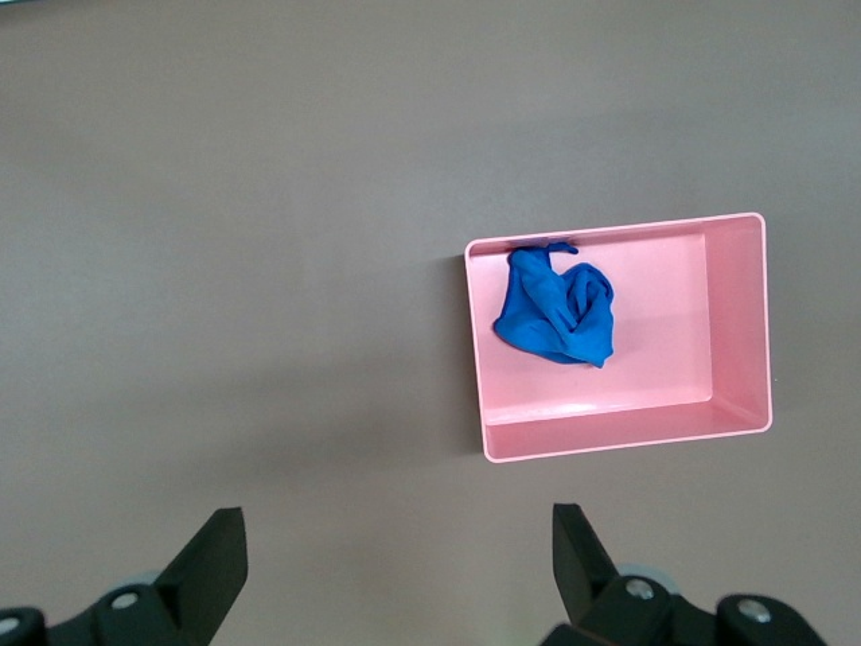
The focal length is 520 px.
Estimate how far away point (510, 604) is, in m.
0.69
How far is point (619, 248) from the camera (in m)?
0.64
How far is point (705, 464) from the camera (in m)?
0.68
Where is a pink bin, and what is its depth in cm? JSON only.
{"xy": [619, 431], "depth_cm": 61.0}
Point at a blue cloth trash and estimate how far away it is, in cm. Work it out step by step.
Pixel: (554, 310)
Edge pixels: (506, 290), (611, 313)
Apparent span = √((611 - 506)² + (313 - 290)²) = 107 px
Real span ≈ 12.7 cm
Distance from the camera = focal length · real span / apparent span = 520 · 12.7 / 107 = 61.7 cm
